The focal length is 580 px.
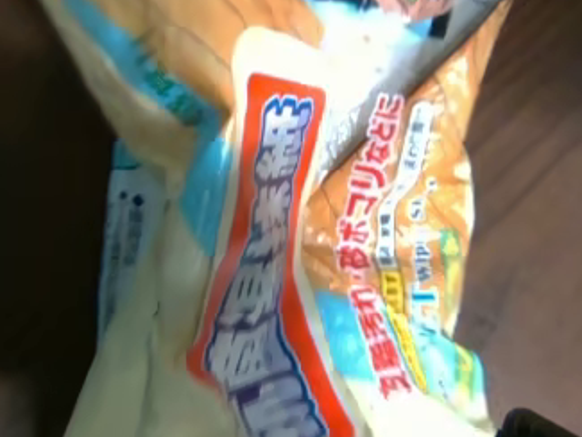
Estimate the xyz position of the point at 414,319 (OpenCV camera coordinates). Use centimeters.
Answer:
(3.0, 2.5, 14.6)

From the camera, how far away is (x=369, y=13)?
4.95 inches

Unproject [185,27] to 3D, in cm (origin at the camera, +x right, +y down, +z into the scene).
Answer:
(-1.7, -3.1, 9.5)

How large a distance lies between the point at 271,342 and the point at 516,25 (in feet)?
0.415

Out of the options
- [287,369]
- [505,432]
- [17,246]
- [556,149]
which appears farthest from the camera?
[556,149]

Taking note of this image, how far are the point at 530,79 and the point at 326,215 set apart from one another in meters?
0.088

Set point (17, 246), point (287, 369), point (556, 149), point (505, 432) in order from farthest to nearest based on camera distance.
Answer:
point (556, 149)
point (17, 246)
point (287, 369)
point (505, 432)

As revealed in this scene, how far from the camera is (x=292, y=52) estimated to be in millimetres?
107

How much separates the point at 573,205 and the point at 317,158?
102 mm

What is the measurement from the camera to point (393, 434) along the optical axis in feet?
0.422

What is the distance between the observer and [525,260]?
0.590 feet

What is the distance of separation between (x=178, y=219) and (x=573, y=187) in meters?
0.134

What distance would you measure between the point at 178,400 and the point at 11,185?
2.90 inches

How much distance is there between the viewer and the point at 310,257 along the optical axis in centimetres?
13.6

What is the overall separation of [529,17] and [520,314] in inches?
3.47

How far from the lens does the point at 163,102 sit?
0.330 ft

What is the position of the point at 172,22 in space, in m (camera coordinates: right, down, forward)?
(-0.020, -0.032, 0.095)

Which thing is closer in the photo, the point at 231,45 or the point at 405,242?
the point at 231,45

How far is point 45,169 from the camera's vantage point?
0.464 feet

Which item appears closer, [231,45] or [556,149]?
[231,45]

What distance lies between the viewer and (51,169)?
0.142 m

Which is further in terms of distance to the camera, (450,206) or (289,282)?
(450,206)

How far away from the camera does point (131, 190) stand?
14.2 cm
